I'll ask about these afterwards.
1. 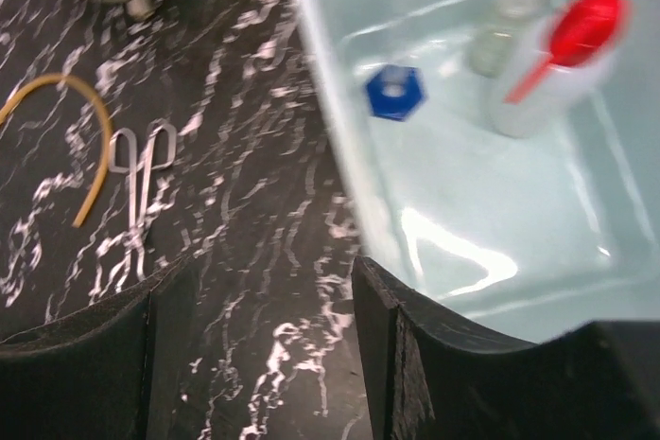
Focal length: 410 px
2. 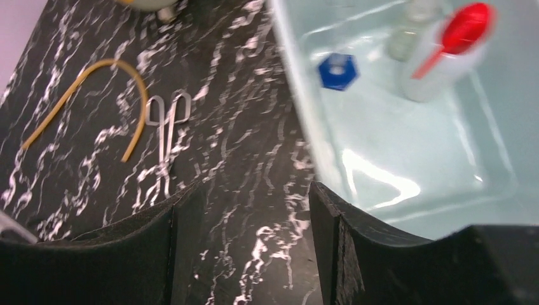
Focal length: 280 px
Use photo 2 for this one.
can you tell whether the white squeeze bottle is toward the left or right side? right
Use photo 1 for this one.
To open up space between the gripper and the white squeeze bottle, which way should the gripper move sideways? left
